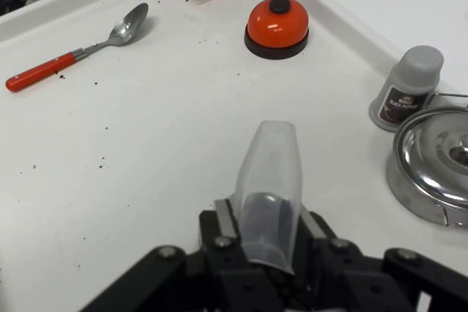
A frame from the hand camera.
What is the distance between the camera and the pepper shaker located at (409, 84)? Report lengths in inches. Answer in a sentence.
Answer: The range from the camera to the pepper shaker located at (409, 84) is 12.3 inches.
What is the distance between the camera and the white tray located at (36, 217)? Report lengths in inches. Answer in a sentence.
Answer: The range from the camera to the white tray located at (36, 217) is 14.2 inches.
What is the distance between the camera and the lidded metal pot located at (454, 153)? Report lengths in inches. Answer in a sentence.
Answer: The range from the camera to the lidded metal pot located at (454, 153) is 11.5 inches.
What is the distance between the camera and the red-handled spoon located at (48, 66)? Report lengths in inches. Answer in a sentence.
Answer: The range from the camera to the red-handled spoon located at (48, 66) is 17.3 inches.
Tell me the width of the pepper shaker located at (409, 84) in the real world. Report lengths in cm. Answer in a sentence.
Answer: For the pepper shaker located at (409, 84), the width is 4.1 centimetres.
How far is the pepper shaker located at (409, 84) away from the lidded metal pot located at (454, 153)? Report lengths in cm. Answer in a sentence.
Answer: The estimated distance from the lidded metal pot located at (454, 153) to the pepper shaker located at (409, 84) is 6.6 centimetres.
